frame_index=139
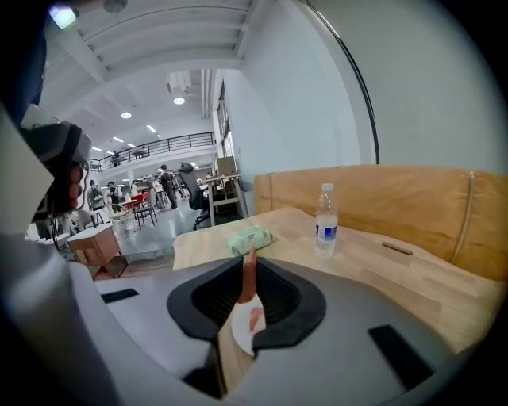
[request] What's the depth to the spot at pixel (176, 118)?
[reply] 453.8 centimeters
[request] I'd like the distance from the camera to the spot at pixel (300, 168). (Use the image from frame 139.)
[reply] 81.9 centimeters
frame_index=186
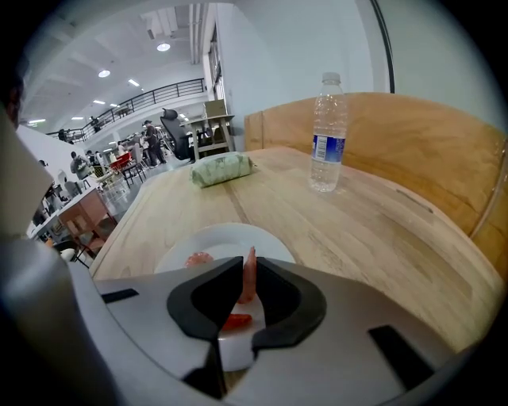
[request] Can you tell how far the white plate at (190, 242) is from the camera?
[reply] 14.6 centimeters
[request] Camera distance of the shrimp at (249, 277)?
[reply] 9.6 centimeters
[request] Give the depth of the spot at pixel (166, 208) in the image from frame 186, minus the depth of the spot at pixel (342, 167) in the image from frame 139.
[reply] -24.6 centimeters
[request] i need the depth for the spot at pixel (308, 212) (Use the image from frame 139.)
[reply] 74.7 centimeters
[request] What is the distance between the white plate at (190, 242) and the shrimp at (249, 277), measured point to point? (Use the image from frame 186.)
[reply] 9.5 centimeters
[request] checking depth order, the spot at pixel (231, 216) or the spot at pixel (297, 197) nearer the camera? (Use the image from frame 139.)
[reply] The spot at pixel (297, 197)
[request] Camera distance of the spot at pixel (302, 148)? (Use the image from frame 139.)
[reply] 76.1 centimeters
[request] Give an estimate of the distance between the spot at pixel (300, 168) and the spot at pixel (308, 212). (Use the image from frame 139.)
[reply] 31.8 centimeters
